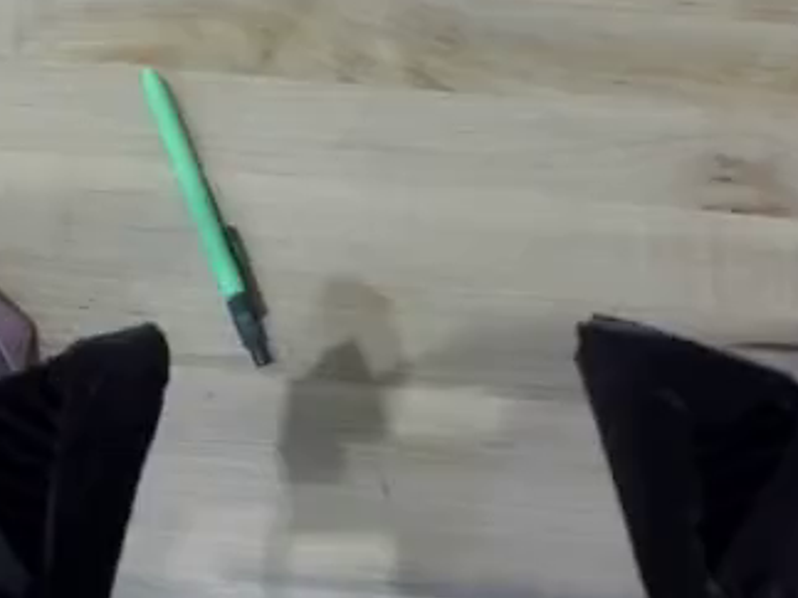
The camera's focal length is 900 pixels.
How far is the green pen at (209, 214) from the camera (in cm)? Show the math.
Real span: about 14.4 cm
Edges: (155, 71), (266, 362)
Span in the image = sqrt((266 - 155)^2 + (362 - 71)^2) = 311 px
Depth = focal length * real span / span in the image = 900 * 14.4 / 311 = 41.7 cm
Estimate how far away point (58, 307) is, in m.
0.410
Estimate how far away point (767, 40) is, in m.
0.414
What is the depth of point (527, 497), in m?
0.394
